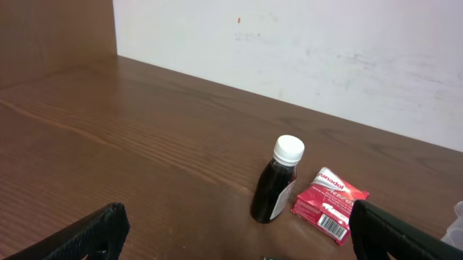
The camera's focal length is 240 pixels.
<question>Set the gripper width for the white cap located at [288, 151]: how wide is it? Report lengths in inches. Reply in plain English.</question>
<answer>Close to 1.1 inches.</answer>
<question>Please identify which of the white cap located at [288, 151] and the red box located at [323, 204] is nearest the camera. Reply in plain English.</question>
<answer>The white cap is closer to the camera.</answer>
